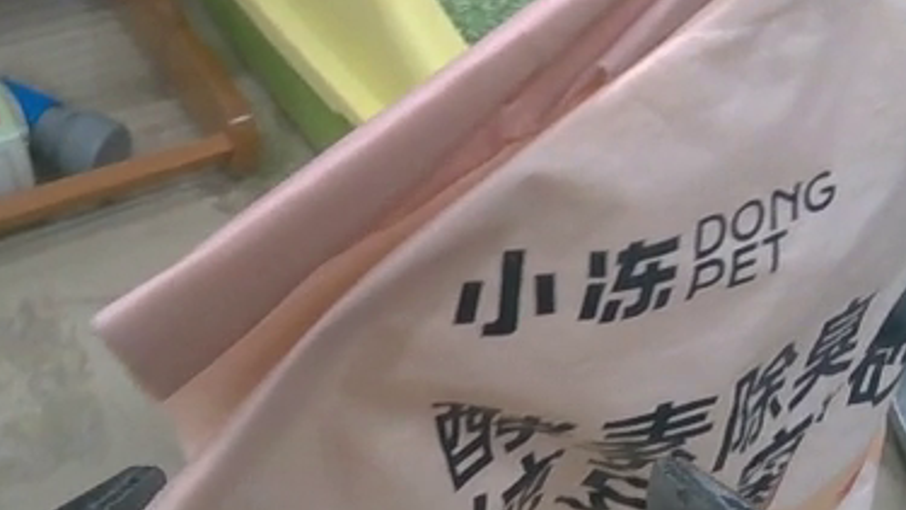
how far is the hand from the bag at pixel (639, 344) at the finger tips
In centimetres, please. Reply in plain English. Right now, the bag at pixel (639, 344) is 4.2 centimeters from the gripper tips.
